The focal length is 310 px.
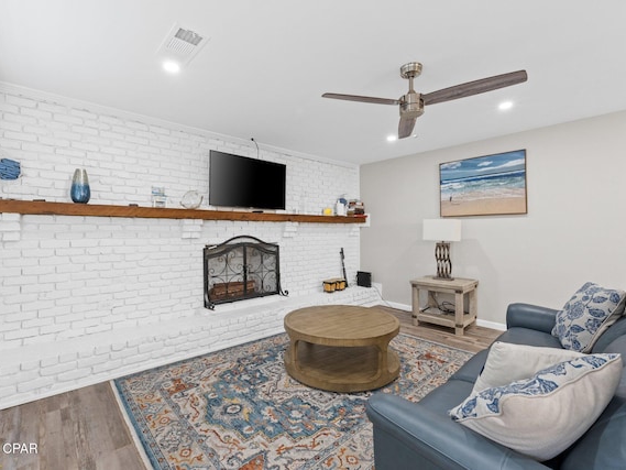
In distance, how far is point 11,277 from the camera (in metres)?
2.44

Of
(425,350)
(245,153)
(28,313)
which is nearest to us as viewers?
(28,313)

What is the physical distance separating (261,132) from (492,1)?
2526 millimetres

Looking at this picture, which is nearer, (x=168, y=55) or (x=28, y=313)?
(x=168, y=55)

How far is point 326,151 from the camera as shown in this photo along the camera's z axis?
4.47 metres

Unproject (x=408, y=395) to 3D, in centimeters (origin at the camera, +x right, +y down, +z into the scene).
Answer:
(71, 119, 230)

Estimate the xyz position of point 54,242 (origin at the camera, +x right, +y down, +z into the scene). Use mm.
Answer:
(-2213, 65, 2634)

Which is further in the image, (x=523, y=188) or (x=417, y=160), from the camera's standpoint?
(x=417, y=160)

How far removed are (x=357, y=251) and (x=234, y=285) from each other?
7.73 ft

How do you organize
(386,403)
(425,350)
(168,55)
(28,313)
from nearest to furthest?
1. (386,403)
2. (168,55)
3. (28,313)
4. (425,350)

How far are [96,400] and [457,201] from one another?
4.28 m

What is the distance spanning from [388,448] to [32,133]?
3404mm

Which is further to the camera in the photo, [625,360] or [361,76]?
[361,76]

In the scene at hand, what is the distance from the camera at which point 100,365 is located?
2.53 meters

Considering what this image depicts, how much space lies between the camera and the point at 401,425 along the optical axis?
3.63 feet

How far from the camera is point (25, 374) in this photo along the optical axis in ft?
7.29

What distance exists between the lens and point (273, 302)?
397 centimetres

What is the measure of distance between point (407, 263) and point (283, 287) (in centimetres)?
190

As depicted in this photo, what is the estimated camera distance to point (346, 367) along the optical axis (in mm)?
2601

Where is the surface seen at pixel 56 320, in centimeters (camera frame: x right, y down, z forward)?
(-218, 73, 262)

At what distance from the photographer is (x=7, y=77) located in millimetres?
2336

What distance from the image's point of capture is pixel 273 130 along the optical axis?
3.55 meters

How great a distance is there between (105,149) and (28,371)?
1.93m
